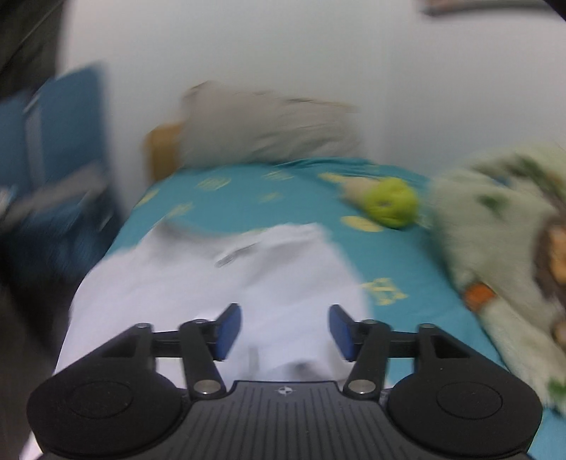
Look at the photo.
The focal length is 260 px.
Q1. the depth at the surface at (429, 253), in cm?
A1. approximately 35.0 cm

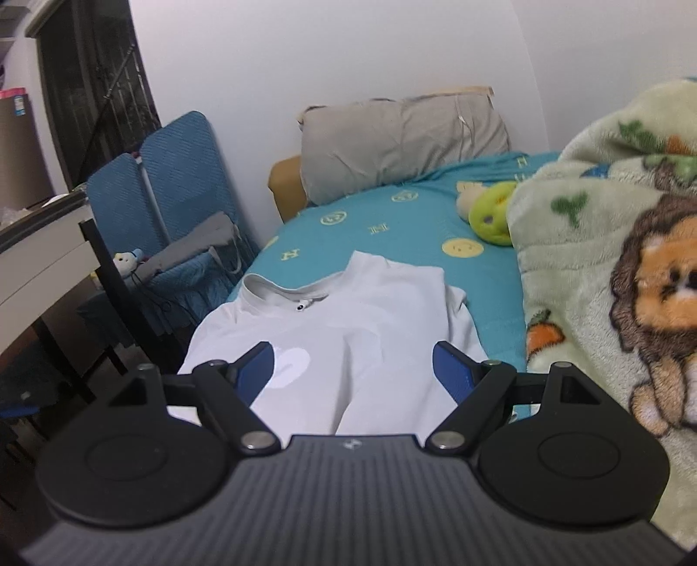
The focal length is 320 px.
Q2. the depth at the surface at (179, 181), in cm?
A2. approximately 116.4 cm

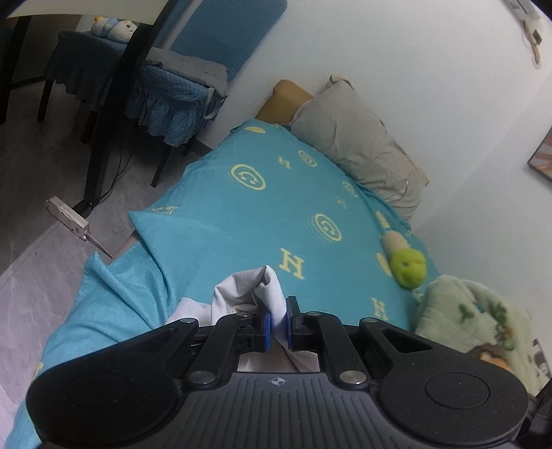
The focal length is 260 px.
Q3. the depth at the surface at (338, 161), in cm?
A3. approximately 97.2 cm

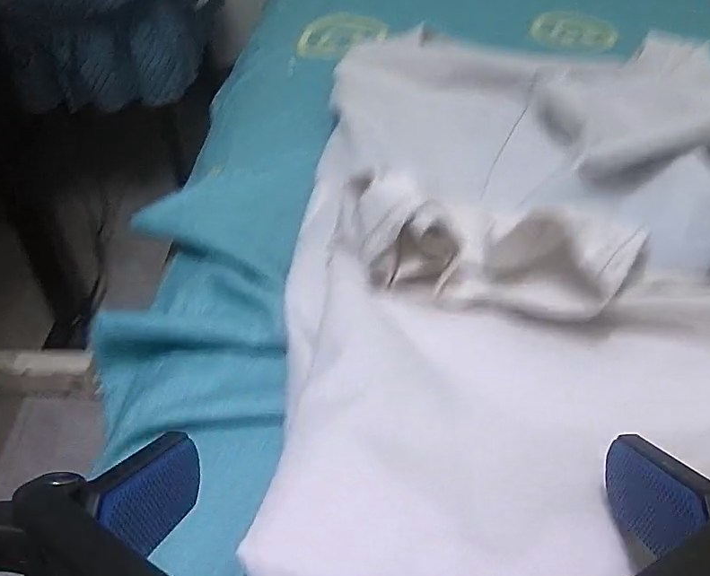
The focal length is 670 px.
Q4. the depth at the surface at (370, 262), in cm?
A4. approximately 24.1 cm

